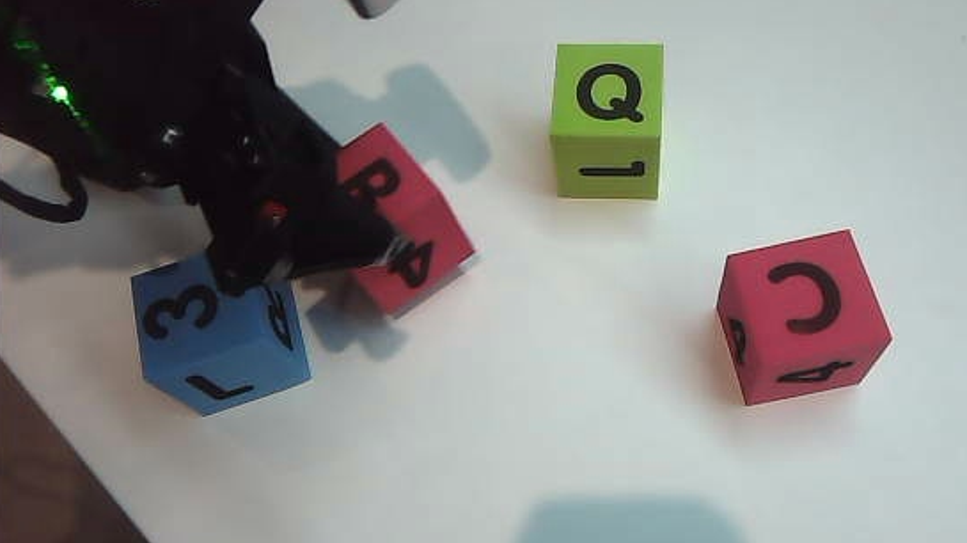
Q: Sweeping a ruler's edge bottom-to-top across the picture, which object does it meet first, the lime-green cube near x=605, y=121 or the blue cube near x=215, y=350?
A: The blue cube
Q: If a line-scan sensor read this frame column by column starting from the right edge, which would it capture first, the lime-green cube near x=605, y=121 or the blue cube near x=215, y=350?
A: The lime-green cube
Q: Which side of the red block near x=799, y=311, right or left, should a spoon go if it must sit between the red block near x=799, y=311 and the blue cube near x=215, y=350 in the picture?
A: Left
Q: Ranking the objects by how close they appear to the image's bottom edge, closest first, does the lime-green cube near x=605, y=121 rank above the red block near x=799, y=311?
A: No
